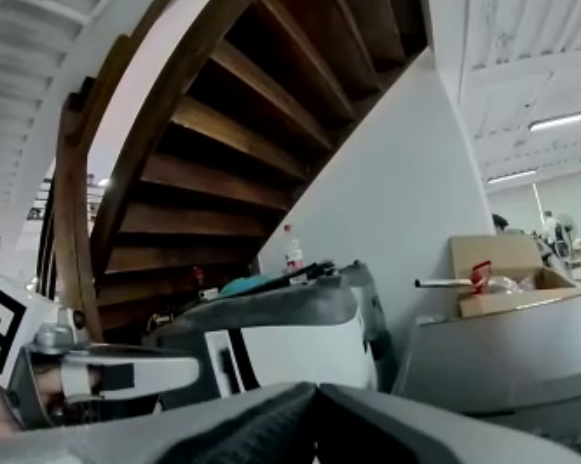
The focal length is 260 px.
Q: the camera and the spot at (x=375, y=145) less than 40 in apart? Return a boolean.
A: false
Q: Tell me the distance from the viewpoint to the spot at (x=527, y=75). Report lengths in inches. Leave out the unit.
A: 69.1
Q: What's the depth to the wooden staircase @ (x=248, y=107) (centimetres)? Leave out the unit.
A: 124.5
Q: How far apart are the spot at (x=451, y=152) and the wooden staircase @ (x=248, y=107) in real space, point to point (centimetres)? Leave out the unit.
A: 136.9
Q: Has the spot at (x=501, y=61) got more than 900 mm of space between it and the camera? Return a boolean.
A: true
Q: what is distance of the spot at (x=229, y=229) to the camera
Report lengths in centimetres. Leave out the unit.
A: 178.6
